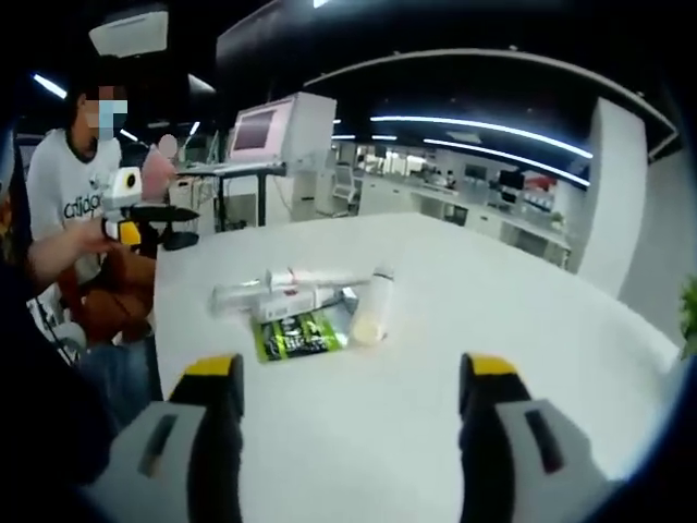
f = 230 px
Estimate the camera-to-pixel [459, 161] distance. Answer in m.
~4.400 metres
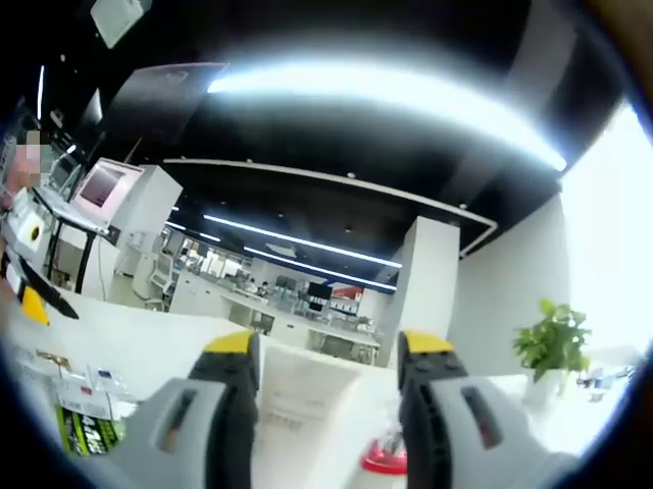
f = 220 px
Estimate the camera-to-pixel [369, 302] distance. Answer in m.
~4.509 metres
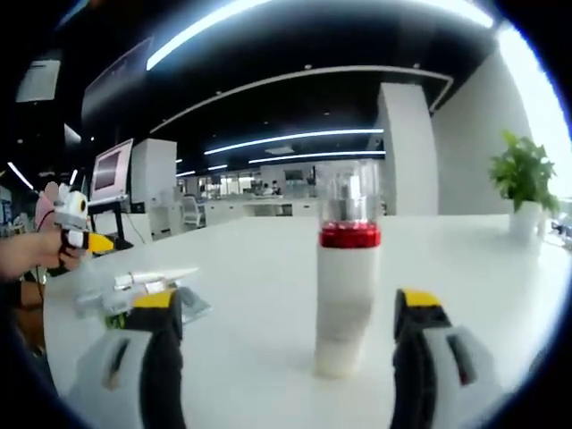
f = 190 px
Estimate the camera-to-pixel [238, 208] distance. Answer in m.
~2.809 metres
